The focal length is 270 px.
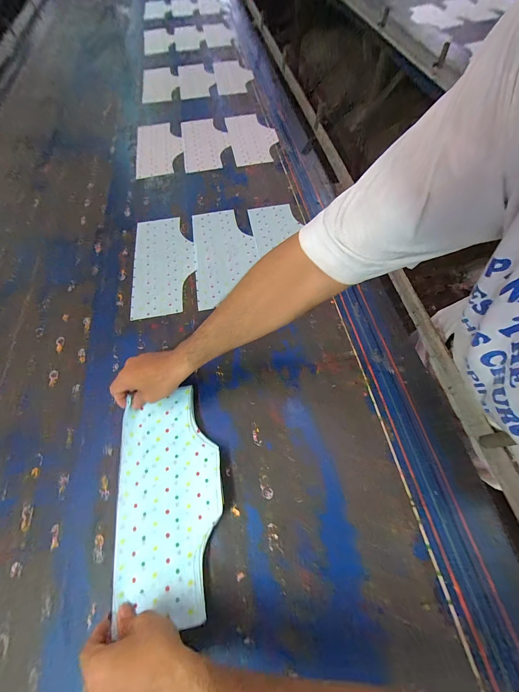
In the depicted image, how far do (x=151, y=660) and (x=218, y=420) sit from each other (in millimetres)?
272

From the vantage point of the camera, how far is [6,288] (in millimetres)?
621

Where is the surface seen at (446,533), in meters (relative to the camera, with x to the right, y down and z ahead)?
(0.263, 0.264, 0.377)

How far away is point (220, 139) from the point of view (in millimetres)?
923

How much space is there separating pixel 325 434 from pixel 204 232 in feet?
1.821

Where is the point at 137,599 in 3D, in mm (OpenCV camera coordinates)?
(-159, 330, 349)

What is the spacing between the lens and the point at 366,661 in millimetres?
326

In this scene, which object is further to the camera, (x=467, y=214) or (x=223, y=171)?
(x=223, y=171)

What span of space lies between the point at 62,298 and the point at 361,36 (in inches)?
88.22

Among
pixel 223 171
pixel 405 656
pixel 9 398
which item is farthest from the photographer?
pixel 223 171

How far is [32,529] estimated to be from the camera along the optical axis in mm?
408

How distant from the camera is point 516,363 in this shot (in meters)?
0.256

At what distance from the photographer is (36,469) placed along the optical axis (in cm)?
44.1

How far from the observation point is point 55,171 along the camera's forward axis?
0.788m

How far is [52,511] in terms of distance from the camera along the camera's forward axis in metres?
0.418

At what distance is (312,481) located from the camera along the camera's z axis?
0.418 m

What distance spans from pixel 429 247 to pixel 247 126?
98.8cm

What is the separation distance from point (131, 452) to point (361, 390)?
0.402m

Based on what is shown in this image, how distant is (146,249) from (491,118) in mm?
650

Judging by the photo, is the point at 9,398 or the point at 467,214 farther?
the point at 9,398

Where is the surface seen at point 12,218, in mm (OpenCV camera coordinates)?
(-646, -333, 701)

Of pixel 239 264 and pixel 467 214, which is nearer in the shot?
pixel 467 214

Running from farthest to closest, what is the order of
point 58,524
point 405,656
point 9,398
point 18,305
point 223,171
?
point 223,171 → point 18,305 → point 9,398 → point 58,524 → point 405,656
